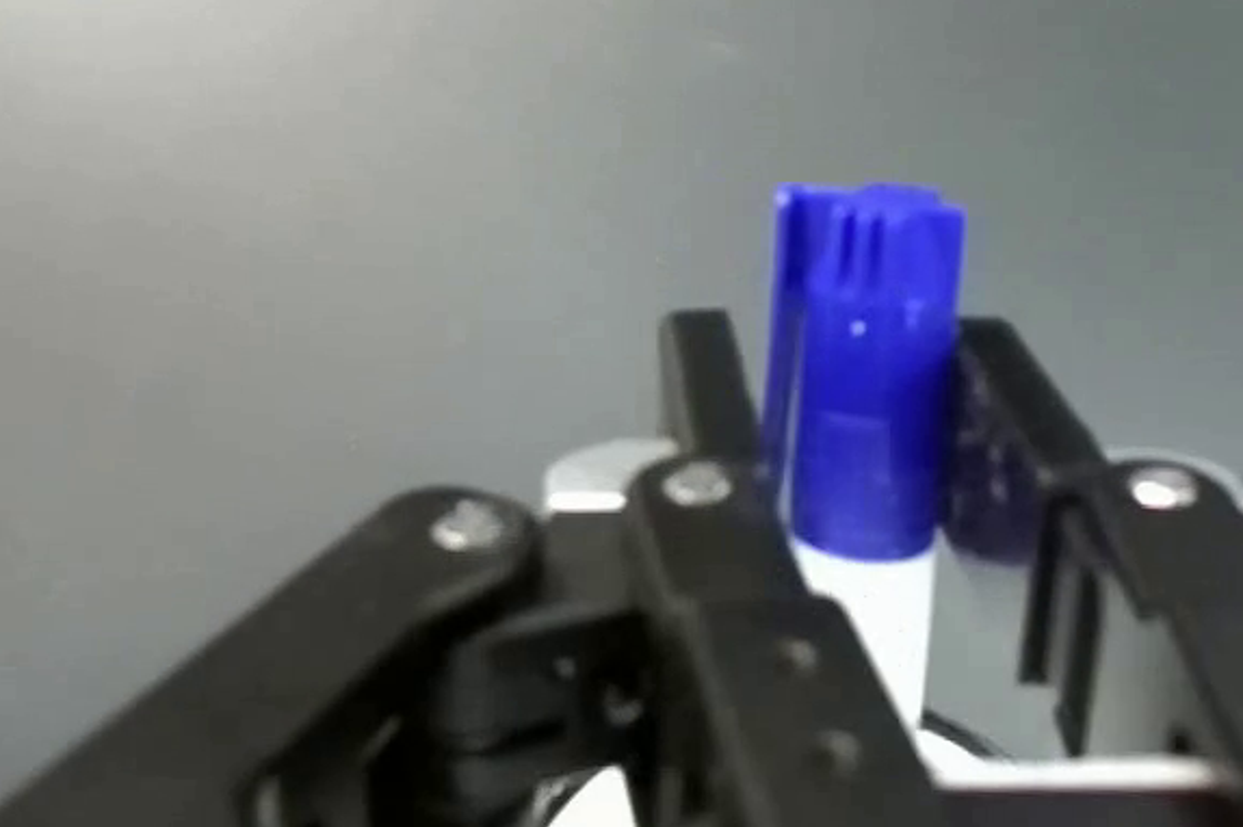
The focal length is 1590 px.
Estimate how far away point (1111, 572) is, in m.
0.117
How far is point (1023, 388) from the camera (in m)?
0.149
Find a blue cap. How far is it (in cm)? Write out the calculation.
Pixel: (865, 241)
Opposite edges: (849, 556), (871, 187)
Apparent size = √((871 - 849)² + (556 - 187)²) = 370 px
Physical size ≈ 3.8 cm
Distance = focal length · physical size / apparent size = 1590 · 3.8 / 370 = 16.3 cm
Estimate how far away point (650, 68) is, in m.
0.344
